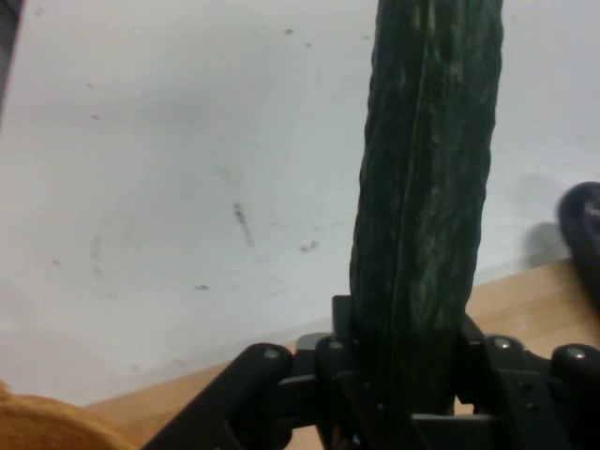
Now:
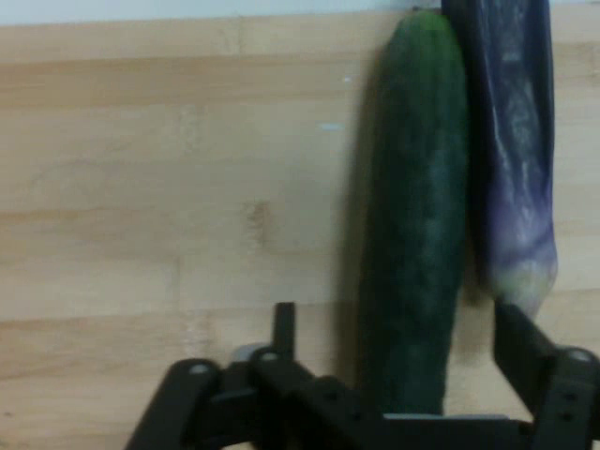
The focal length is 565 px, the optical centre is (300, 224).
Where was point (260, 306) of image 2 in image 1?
out of view
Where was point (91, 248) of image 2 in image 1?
out of view
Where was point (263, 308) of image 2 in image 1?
out of view
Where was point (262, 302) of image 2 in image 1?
out of view
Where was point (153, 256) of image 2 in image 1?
out of view
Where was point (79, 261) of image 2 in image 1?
out of view
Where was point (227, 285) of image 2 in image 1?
out of view
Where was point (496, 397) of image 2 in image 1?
out of view
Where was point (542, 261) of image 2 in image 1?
out of view
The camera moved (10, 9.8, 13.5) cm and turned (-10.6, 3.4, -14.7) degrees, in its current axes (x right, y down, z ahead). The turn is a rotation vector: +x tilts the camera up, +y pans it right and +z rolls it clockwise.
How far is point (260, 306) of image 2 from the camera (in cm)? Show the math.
Same point in image 1: out of view, so can't triangulate
Depth by eye ≈ 25.4 cm
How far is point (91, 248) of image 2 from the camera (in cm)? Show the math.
Same point in image 1: out of view, so can't triangulate
Depth by eye ≈ 25.7 cm
